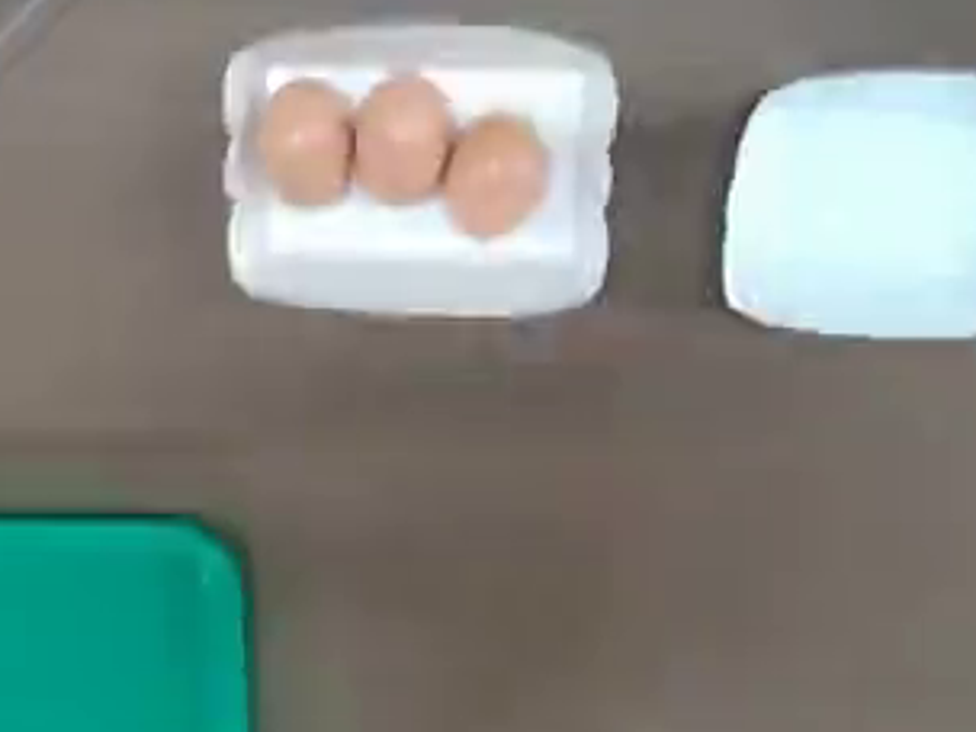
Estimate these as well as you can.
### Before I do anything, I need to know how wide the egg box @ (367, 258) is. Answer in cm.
17.3 centimetres.

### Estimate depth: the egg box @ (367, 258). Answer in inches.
22.4 inches.

